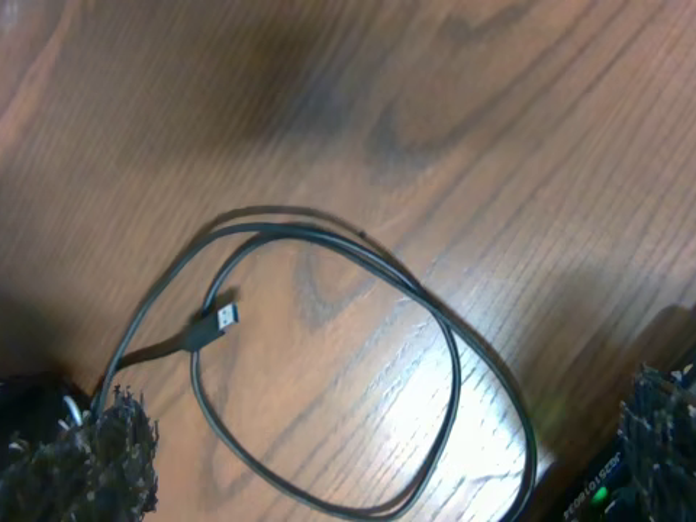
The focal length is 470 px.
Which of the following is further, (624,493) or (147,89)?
(147,89)

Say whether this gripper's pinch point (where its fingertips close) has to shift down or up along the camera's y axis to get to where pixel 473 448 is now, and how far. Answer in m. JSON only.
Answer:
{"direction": "down", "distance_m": 0.073}

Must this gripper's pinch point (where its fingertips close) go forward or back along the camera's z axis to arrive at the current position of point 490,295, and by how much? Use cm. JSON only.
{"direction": "forward", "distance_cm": 15.9}

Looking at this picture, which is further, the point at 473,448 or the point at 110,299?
the point at 110,299

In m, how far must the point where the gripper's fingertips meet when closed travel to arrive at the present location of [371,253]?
0.17

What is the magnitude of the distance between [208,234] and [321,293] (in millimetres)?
76

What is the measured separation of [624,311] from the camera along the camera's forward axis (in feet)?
0.79

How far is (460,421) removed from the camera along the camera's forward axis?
10.42 inches

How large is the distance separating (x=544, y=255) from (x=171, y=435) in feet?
0.82

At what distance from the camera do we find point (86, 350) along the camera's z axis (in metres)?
0.31

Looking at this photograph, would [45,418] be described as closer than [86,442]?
No

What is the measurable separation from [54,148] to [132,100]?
0.199 feet

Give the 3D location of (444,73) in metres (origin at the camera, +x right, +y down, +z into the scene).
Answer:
(0.052, -0.100, 0.247)

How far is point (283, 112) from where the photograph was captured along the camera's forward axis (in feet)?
0.88

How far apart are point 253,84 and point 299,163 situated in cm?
5.2

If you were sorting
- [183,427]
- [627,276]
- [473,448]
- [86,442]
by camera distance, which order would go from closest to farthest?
[86,442] → [627,276] → [473,448] → [183,427]

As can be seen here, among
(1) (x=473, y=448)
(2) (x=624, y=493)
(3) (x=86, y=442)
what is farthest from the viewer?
(1) (x=473, y=448)

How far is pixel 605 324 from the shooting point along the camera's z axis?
0.24 m

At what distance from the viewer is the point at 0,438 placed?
0.25 metres

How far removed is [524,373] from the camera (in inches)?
10.03

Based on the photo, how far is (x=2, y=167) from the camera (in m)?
0.31

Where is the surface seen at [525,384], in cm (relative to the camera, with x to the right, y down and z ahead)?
(9.9, 6.9, 25.5)

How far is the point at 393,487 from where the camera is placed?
0.28m

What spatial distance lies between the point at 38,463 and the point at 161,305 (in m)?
0.23

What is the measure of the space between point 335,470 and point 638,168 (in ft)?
0.78

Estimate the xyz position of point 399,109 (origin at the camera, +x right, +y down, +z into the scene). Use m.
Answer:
(0.028, -0.082, 0.254)

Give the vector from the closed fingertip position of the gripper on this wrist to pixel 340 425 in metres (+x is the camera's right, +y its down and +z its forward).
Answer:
(-0.010, 0.063, 0.185)
